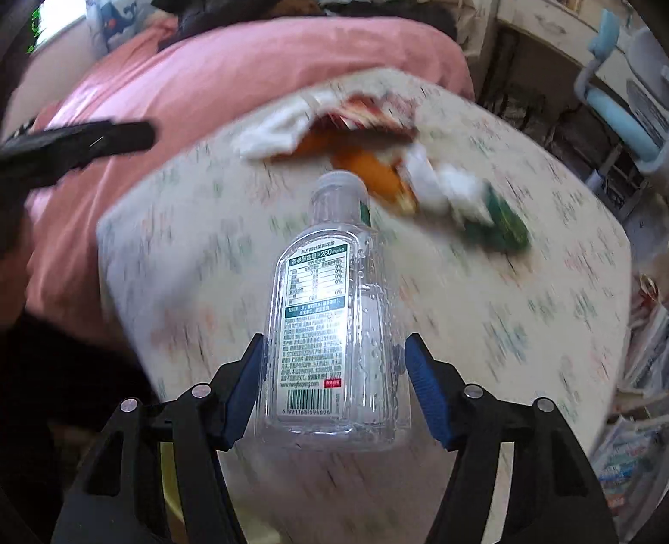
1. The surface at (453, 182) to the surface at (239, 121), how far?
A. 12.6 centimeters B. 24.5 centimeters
B
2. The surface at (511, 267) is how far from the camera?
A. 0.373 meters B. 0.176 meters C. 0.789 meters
B
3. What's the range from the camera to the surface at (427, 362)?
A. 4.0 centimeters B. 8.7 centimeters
B
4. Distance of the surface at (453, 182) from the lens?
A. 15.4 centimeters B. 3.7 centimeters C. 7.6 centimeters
A
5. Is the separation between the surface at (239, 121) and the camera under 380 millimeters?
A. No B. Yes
B
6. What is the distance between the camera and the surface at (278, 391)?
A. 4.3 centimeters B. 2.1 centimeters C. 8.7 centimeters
C
